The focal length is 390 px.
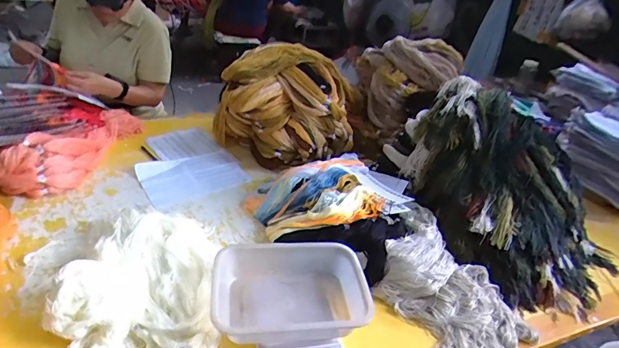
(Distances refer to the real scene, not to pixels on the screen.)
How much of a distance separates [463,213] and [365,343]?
0.418 m

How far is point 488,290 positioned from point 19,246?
1.050 metres

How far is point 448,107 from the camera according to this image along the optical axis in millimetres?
1163

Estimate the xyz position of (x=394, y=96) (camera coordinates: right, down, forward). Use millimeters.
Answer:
(310, -283, 1428)

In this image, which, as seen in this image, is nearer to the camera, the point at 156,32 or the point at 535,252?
the point at 535,252

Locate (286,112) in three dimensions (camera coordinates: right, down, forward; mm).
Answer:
(-71, -190, 1213)

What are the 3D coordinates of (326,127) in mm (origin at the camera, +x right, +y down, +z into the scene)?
(54, -147, 1233)

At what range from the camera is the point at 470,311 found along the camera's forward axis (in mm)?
820

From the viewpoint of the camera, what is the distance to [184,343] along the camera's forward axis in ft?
2.185

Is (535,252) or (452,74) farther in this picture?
(452,74)

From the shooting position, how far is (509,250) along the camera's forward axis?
92.1 centimetres

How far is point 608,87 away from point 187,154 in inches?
91.86

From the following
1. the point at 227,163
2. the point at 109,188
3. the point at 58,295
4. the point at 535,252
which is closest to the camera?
the point at 58,295

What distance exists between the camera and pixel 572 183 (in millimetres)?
1027

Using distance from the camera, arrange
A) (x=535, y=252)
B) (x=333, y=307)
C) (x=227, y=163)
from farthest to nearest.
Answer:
(x=227, y=163) > (x=535, y=252) > (x=333, y=307)

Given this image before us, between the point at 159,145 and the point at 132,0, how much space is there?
0.577 m

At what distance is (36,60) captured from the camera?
130.3 centimetres

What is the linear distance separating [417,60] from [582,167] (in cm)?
73.0

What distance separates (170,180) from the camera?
116.0 cm

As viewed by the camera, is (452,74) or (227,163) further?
(452,74)

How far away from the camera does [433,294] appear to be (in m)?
0.832

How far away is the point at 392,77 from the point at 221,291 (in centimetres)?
109.8

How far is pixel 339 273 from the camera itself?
83.9 centimetres
